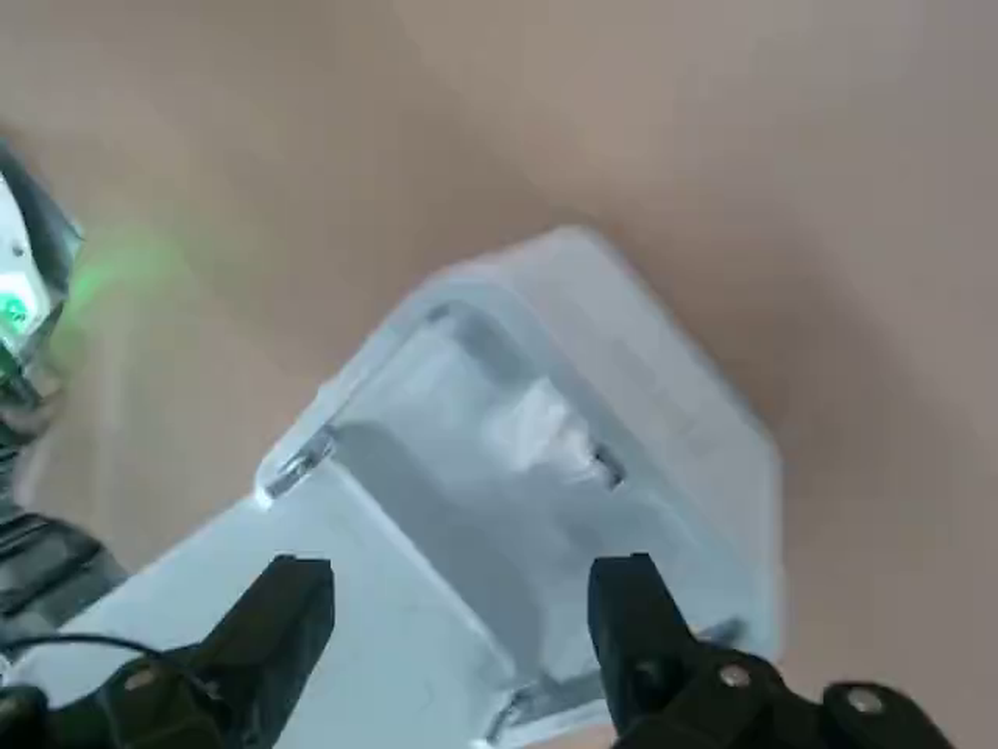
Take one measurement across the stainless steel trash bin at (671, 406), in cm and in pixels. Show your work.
True size: about 15.5 cm
Edges: (307, 405), (605, 714)
Apparent size = sqrt((605 - 307)^2 + (714 - 405)^2) = 429 px
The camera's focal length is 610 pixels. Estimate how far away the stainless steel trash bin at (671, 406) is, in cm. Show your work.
Depth = focal length * true size / apparent size = 610 * 15.5 / 429 = 22.0 cm
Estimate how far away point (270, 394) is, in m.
0.391
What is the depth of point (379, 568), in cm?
24.5
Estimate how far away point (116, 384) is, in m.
0.459
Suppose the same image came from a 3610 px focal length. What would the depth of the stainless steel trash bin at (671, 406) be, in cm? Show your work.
Depth = focal length * true size / apparent size = 3610 * 15.5 / 429 = 130.4 cm
